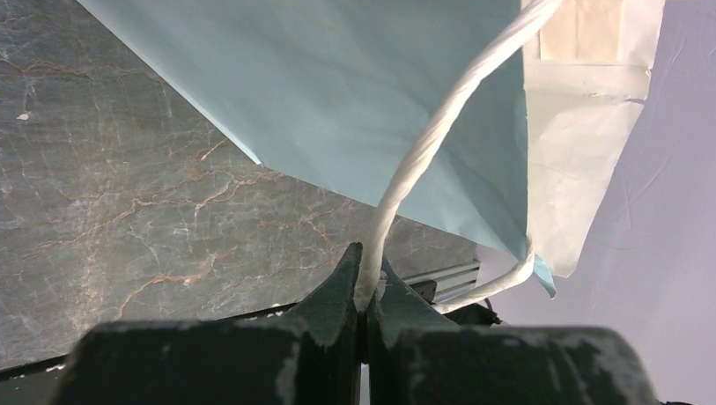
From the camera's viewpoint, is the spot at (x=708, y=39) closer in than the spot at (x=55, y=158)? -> No
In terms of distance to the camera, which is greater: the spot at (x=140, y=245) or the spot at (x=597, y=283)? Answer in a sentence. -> As for the spot at (x=140, y=245) and the spot at (x=597, y=283), the farther away is the spot at (x=597, y=283).
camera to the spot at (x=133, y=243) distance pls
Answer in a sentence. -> The distance from the camera to the spot at (x=133, y=243) comes out to 28.5 centimetres.
